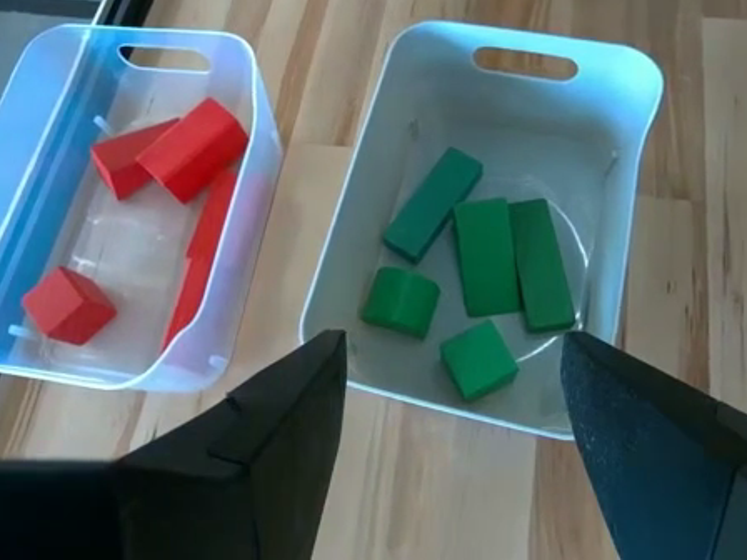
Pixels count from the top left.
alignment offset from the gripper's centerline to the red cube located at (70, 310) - 20.1 cm to the left / 7.0 cm down
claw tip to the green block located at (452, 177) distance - 22.8 cm
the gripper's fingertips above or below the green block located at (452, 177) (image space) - below
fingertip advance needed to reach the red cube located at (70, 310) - 17.4 cm
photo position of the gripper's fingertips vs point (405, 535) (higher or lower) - higher
